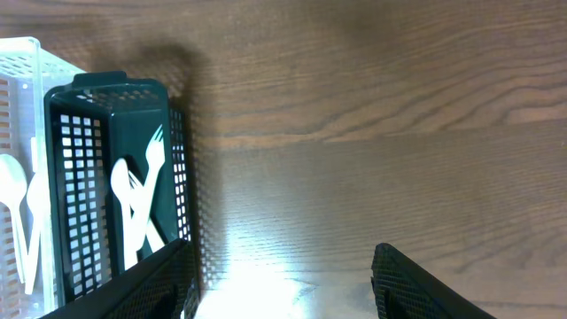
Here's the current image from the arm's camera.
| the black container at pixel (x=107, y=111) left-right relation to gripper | Left |
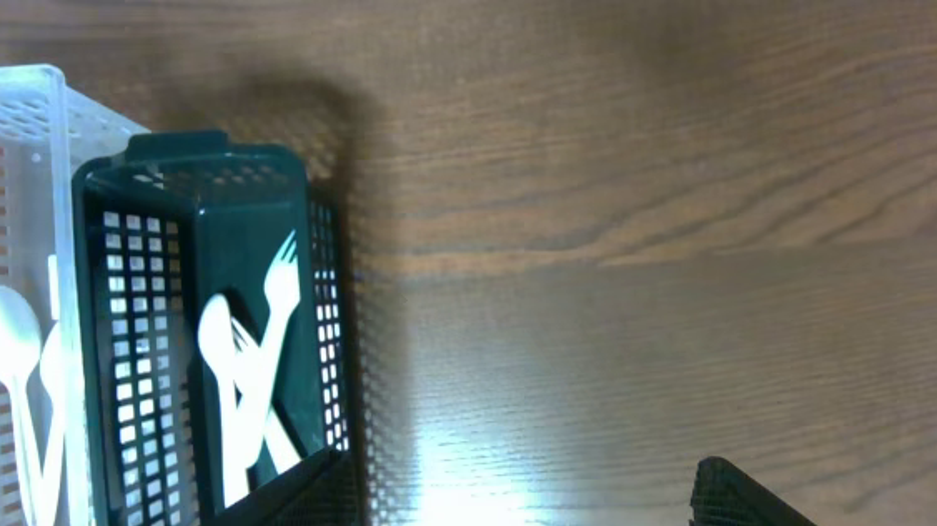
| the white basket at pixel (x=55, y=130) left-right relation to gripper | Left |
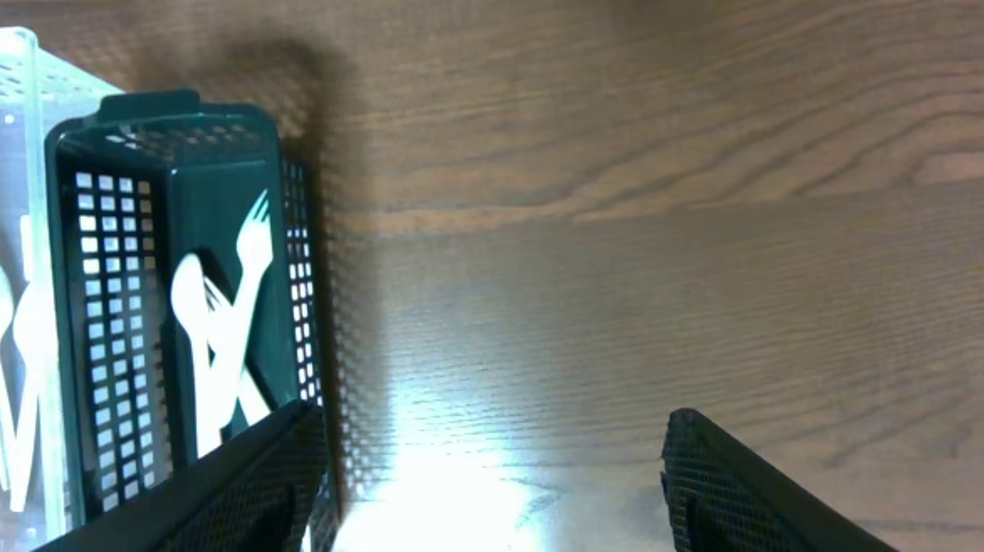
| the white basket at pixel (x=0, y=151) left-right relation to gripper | Left |
